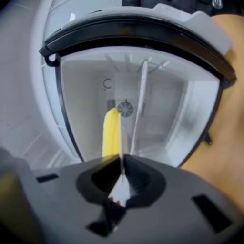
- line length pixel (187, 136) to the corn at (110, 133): 283mm
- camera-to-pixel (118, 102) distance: 337mm
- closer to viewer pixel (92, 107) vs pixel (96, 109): pixel (92, 107)
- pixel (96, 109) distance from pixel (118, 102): 109mm
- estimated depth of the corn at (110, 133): 134mm
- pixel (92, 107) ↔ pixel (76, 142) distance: 147mm
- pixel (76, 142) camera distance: 209mm
